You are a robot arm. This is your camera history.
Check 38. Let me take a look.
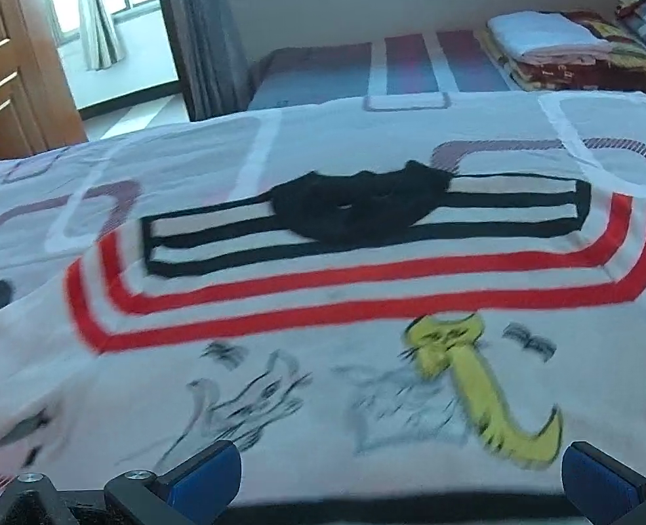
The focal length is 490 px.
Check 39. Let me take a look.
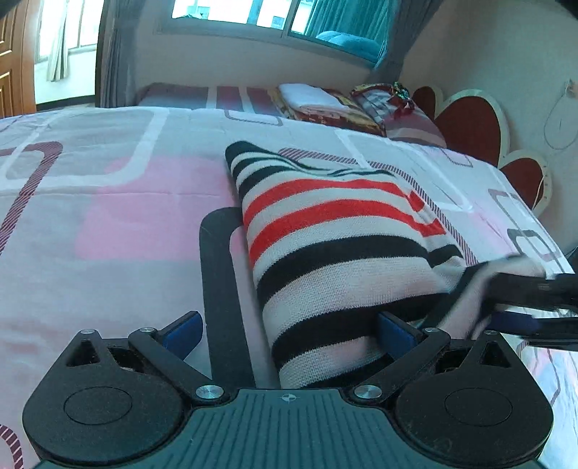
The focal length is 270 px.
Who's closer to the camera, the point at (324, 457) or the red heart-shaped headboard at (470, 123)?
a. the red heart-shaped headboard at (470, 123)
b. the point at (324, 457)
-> b.
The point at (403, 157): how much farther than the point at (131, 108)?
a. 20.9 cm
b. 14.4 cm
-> b.
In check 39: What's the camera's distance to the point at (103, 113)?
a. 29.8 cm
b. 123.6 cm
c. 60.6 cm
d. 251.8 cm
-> a.
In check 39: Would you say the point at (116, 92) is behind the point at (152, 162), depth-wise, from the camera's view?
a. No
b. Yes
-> b.
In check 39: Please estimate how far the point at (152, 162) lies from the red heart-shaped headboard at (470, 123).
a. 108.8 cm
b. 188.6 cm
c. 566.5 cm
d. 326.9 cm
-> b.
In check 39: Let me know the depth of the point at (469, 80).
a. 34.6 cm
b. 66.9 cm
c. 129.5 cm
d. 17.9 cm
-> c.
